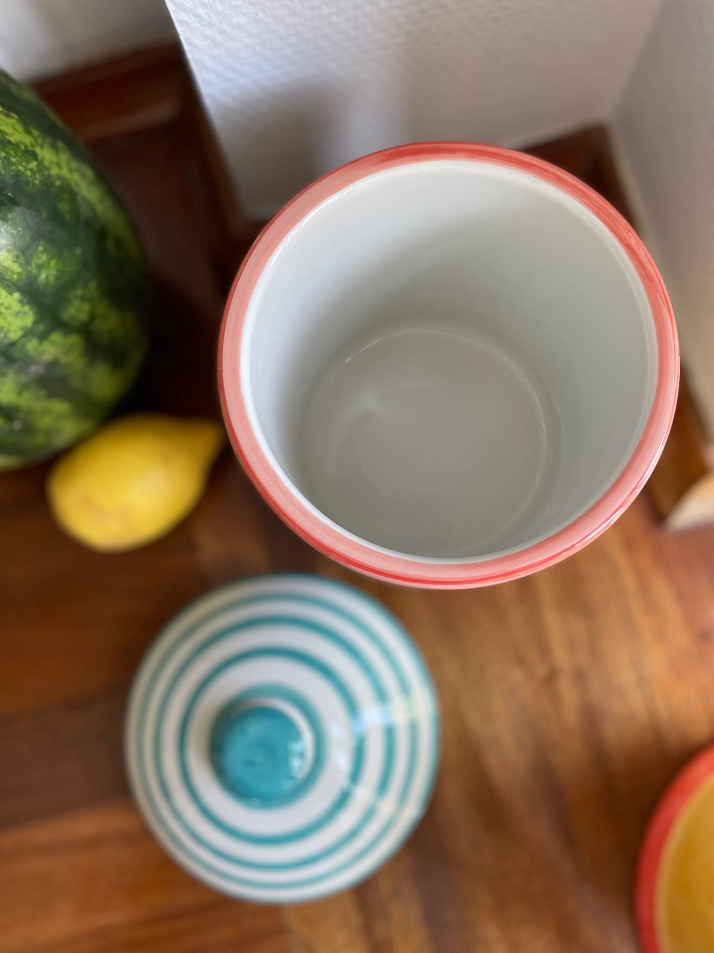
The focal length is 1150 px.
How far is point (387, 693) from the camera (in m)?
0.528
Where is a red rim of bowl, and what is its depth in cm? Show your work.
Pixel: (397, 561)
Endpoints: (222, 340), (667, 428)
Span in pixels = √((667 - 222)² + (428 - 340)²) = 454 px
Actual span ≈ 16.1 cm
Distance = focal length × actual span / span in pixels = 1150 × 16.1 / 454 = 40.8 cm
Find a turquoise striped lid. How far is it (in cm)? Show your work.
Pixel: (282, 738)
Endpoints: (259, 900), (305, 577)
Span in pixels = √((305 - 259)² + (900 - 577)²) = 326 px
Actual span ≈ 14.9 cm
Distance = focal length × actual span / span in pixels = 1150 × 14.9 / 326 = 52.6 cm
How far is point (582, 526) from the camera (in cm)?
39.9
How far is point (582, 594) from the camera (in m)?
0.564
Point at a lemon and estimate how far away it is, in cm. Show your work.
Pixel: (132, 478)
Endpoints: (58, 521), (222, 431)
Span in pixels = √((222 - 58)² + (521 - 431)²) = 187 px
Actual span ≈ 8.7 cm
Distance = focal length × actual span / span in pixels = 1150 × 8.7 / 187 = 53.5 cm
